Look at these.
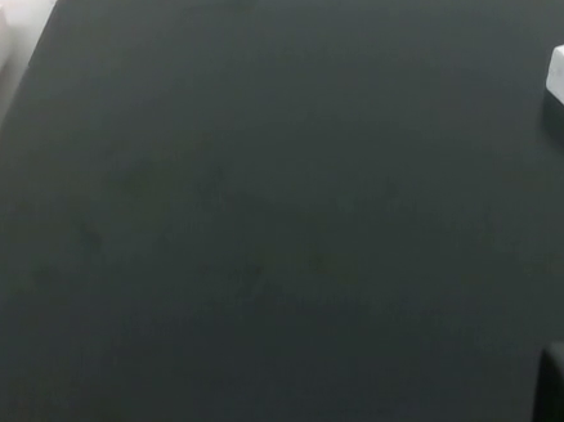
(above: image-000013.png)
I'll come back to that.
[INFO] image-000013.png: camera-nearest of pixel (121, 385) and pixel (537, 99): pixel (121, 385)
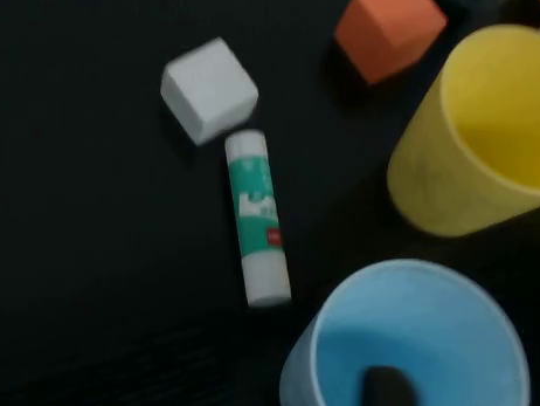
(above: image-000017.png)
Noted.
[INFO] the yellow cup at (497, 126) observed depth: 36 centimeters
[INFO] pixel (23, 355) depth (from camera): 30 centimeters
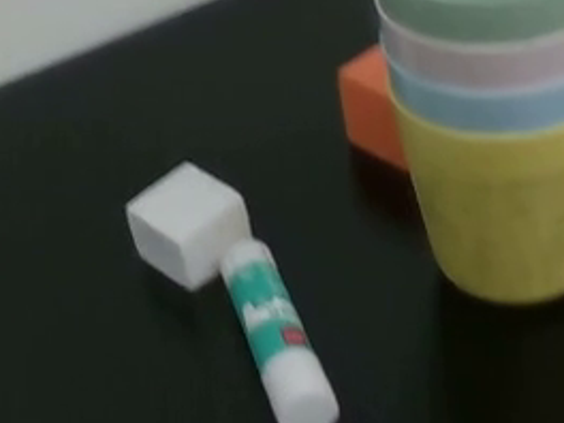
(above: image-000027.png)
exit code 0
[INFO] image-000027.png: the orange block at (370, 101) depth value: 52 centimeters
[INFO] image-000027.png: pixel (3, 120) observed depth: 61 centimeters
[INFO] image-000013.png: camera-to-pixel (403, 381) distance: 29 centimeters
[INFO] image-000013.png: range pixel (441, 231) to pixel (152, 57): 24 centimeters
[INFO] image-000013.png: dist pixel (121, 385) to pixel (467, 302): 14 centimeters
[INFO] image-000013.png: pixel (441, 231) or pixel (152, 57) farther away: pixel (152, 57)
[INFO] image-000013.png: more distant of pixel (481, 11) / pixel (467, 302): pixel (481, 11)
